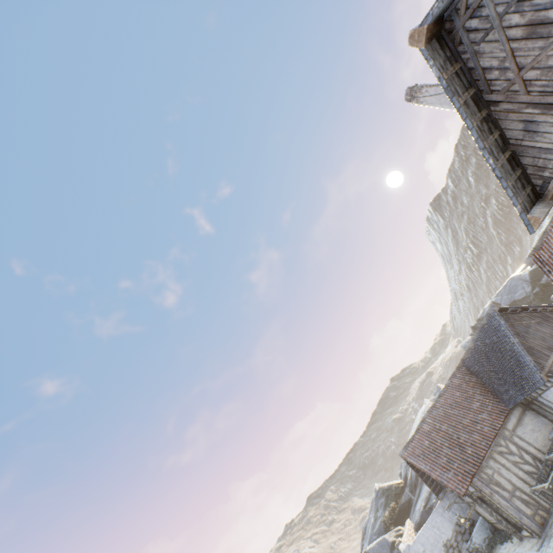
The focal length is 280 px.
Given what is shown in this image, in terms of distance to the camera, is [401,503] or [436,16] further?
[401,503]

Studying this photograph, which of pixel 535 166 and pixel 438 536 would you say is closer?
pixel 535 166

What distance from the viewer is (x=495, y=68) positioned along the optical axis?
5.15 m

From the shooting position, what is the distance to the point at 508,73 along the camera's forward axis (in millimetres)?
5070

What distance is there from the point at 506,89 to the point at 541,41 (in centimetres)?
75

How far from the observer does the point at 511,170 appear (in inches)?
227

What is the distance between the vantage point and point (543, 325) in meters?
13.9

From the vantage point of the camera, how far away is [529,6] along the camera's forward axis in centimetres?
440

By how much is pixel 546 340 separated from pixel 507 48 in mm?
14413

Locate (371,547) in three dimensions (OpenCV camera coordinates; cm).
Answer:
(893, 2535, 2588)

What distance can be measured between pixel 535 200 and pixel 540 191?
0.19 metres

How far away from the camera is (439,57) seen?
5262 mm

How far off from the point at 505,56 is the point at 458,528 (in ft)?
80.2

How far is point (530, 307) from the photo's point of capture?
46.9 feet

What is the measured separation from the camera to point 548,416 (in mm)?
14789

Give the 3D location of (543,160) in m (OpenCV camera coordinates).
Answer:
(5.33, -2.32, 5.53)

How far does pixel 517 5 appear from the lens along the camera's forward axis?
4.48 meters

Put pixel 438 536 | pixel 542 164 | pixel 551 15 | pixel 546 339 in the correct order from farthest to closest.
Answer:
1. pixel 438 536
2. pixel 546 339
3. pixel 542 164
4. pixel 551 15

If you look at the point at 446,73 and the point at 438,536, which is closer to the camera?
the point at 446,73

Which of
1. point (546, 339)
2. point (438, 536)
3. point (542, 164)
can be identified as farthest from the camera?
point (438, 536)

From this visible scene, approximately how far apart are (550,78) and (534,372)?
13.2 meters

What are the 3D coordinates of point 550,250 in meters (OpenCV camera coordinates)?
(11.13, -1.07, 11.22)

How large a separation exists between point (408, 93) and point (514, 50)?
768 centimetres
